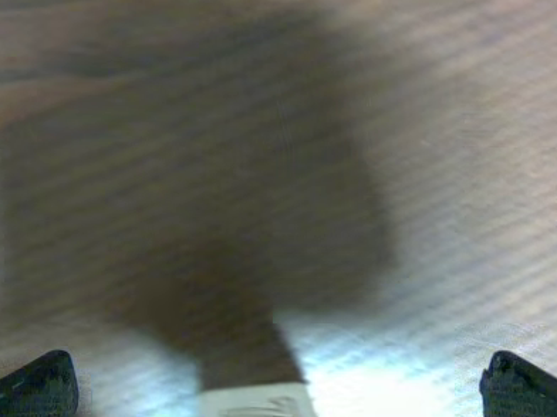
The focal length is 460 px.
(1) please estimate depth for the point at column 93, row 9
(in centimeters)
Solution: approx. 11.6 centimeters
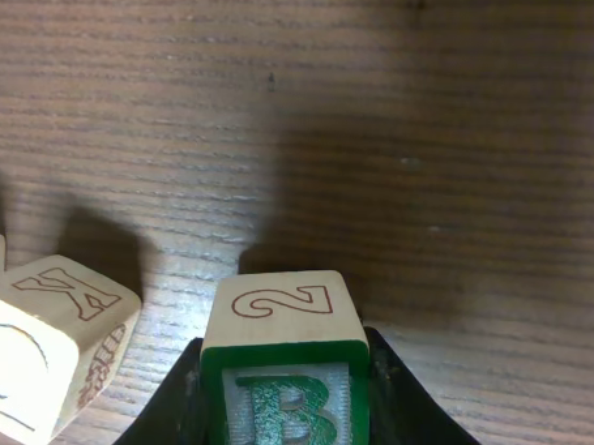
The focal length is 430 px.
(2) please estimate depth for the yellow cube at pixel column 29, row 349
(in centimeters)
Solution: approx. 8.7 centimeters
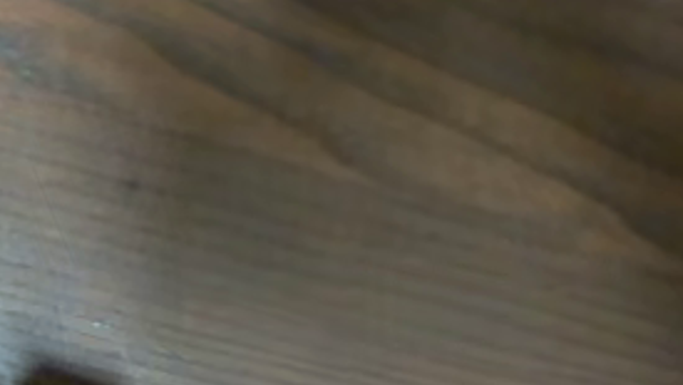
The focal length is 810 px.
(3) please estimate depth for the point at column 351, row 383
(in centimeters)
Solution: approx. 21.0 centimeters
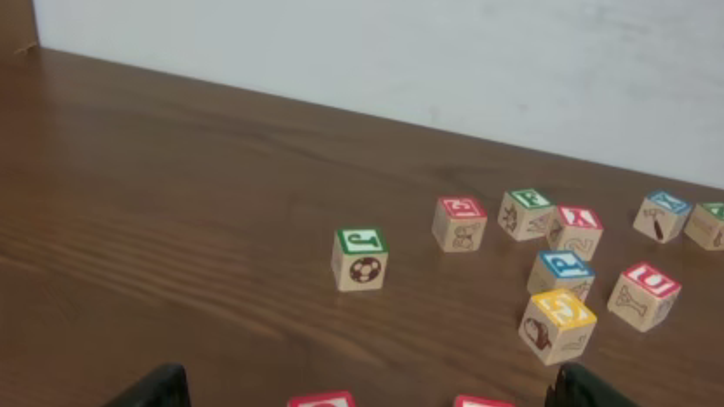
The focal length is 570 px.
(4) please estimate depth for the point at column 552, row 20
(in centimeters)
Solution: approx. 54.6 centimeters
